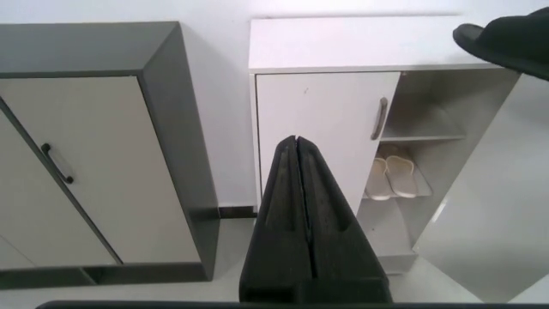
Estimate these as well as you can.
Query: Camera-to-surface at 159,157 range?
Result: 55.9 cm.
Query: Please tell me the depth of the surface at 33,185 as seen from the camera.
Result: 61.1 cm.
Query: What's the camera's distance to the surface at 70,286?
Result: 94.2 cm.
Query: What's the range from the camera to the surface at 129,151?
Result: 54.8 cm.
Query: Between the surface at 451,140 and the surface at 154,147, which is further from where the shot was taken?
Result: The surface at 451,140.
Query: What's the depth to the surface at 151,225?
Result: 71.4 cm.
